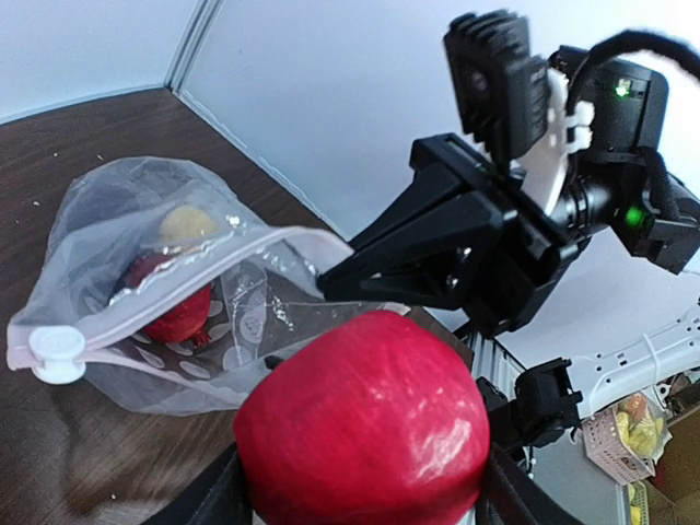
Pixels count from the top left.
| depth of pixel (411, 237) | 0.152 m. |
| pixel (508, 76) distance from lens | 0.100 m. |
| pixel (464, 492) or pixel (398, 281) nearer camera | Pixel (464, 492). |
